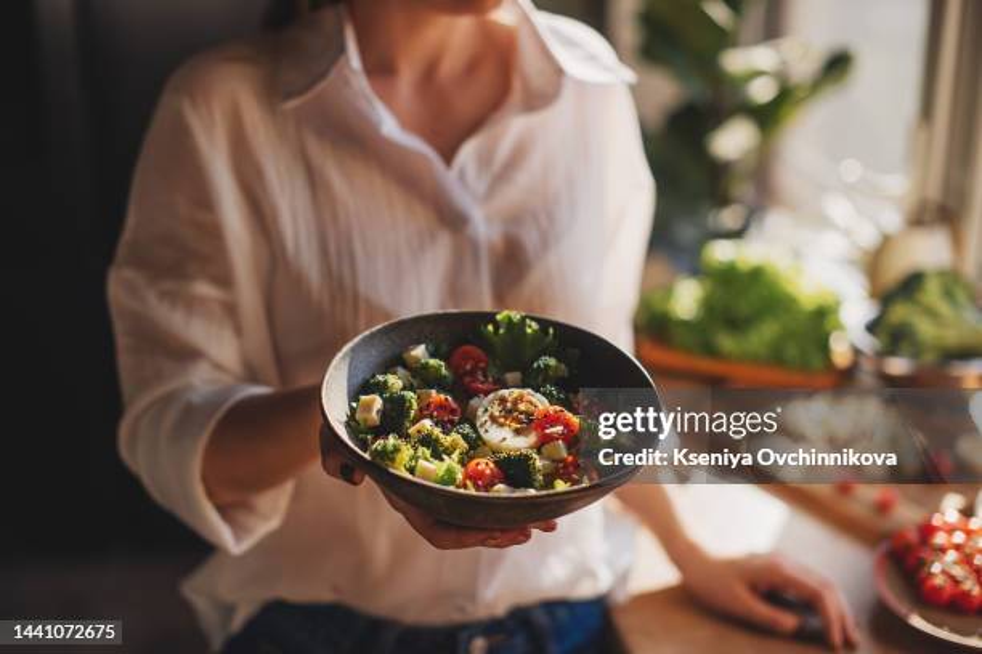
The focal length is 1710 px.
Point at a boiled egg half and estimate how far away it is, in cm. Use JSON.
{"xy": [509, 419], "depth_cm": 107.5}
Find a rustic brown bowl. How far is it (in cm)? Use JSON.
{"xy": [459, 500], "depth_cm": 101.6}
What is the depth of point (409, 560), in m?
1.429
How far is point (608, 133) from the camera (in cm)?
152.1
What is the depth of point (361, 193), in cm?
141.7
